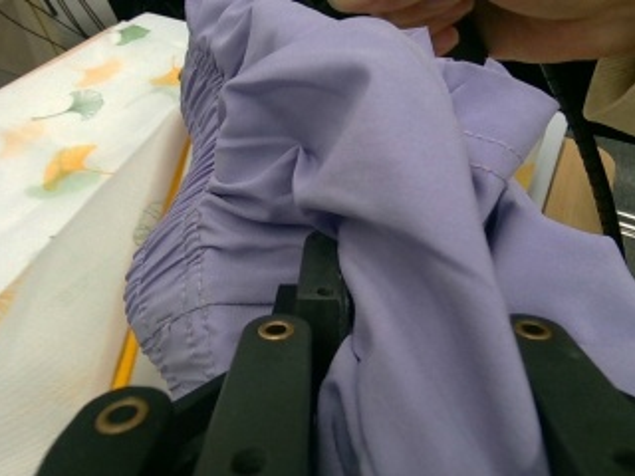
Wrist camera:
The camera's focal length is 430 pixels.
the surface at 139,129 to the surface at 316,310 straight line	0.353 meters.
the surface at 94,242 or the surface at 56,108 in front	The surface at 94,242.
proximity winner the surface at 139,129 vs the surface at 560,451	The surface at 560,451.
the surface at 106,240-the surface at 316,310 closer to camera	The surface at 316,310.
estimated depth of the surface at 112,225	0.310 meters.
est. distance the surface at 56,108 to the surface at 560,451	0.469 meters.
